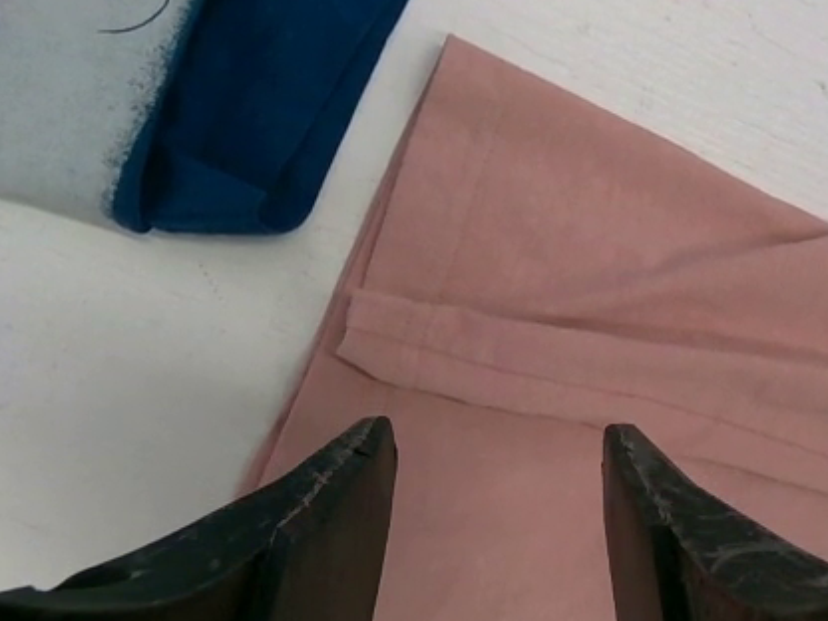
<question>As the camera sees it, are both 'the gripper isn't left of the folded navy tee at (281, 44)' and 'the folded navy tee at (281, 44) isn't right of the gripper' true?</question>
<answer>Yes.</answer>
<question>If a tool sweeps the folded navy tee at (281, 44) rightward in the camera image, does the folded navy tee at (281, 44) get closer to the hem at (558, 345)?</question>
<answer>Yes.</answer>
